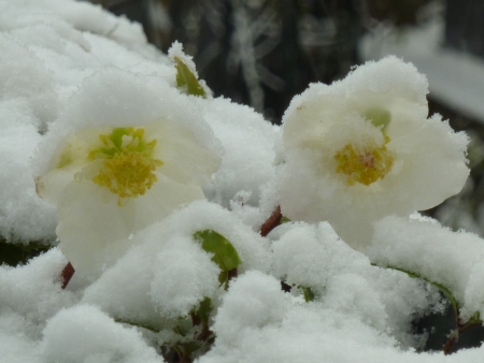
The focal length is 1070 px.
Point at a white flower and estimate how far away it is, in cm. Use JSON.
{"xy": [367, 151], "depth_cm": 38.7}
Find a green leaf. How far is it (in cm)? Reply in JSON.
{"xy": [433, 284], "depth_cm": 36.9}
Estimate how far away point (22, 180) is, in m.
0.407
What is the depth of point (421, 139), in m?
0.393
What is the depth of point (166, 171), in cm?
38.3
